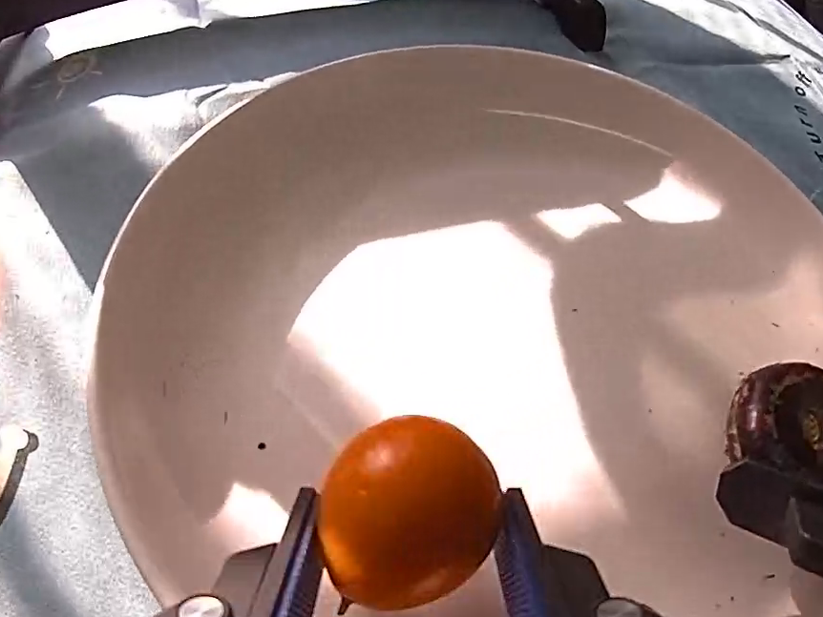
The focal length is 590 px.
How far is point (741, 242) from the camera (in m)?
0.21
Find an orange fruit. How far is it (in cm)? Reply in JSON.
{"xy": [410, 507], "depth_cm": 10.3}
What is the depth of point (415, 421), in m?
0.12
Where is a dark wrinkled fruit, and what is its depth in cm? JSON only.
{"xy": [791, 413], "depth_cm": 11.9}
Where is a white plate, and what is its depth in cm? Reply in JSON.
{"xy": [511, 245], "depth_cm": 19.9}
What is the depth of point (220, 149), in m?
0.18
